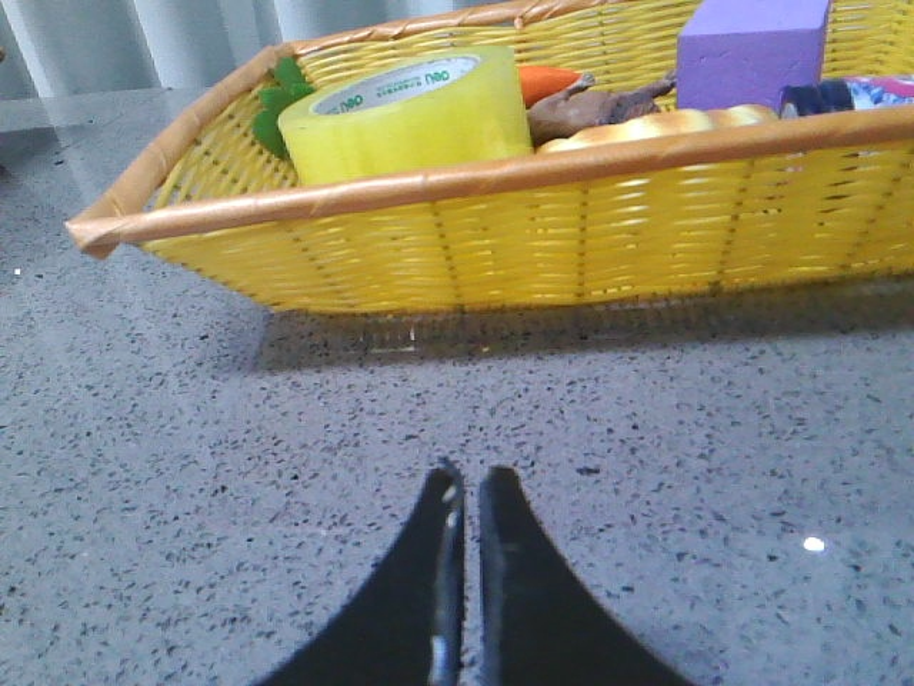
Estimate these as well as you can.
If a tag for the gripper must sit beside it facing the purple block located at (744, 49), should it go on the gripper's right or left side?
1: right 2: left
1
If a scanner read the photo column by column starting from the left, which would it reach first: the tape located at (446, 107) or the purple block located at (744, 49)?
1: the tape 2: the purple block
1
